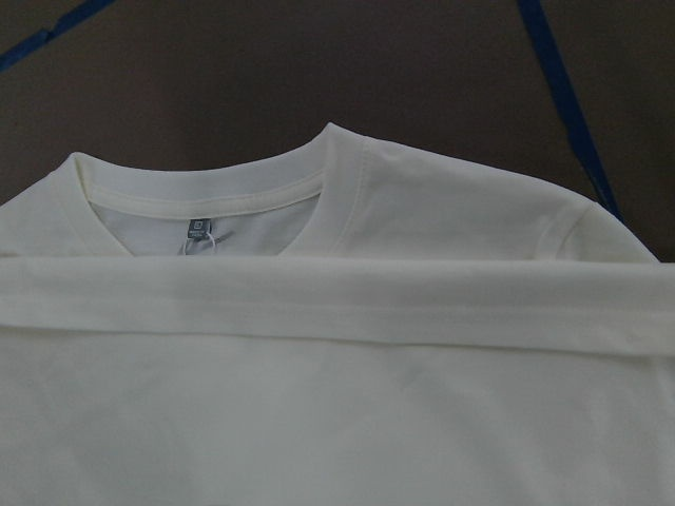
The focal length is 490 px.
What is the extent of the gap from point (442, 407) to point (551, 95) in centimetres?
16.8

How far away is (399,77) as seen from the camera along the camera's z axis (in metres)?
0.258

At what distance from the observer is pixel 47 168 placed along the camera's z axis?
0.317 m

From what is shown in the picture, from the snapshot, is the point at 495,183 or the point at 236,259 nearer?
the point at 495,183

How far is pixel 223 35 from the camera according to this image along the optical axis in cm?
28.2

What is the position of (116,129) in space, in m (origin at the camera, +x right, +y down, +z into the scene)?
(-0.138, -0.076, 0.303)

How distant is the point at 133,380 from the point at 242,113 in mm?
179

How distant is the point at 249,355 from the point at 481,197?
15.9 centimetres

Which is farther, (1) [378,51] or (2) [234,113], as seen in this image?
(2) [234,113]

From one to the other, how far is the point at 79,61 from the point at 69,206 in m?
0.091

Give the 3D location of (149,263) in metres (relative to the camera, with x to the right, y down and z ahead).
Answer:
(-0.116, 0.007, 0.298)

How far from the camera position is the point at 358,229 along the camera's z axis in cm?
26.6

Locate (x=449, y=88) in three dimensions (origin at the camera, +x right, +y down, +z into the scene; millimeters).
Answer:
(57, -84, 252)

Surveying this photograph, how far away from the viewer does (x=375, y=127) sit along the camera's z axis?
26.3cm

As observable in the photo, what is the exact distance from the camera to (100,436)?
1.040ft

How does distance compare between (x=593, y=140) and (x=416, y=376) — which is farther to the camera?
(x=416, y=376)

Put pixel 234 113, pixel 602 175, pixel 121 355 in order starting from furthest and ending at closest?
pixel 121 355, pixel 234 113, pixel 602 175

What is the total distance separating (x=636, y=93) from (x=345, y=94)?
0.142 meters

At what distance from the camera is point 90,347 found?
31.6 cm

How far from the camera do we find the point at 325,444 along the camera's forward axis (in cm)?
27.4

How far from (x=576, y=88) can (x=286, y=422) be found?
234 millimetres

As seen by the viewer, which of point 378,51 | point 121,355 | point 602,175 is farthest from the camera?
point 121,355

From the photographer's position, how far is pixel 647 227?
0.231 meters
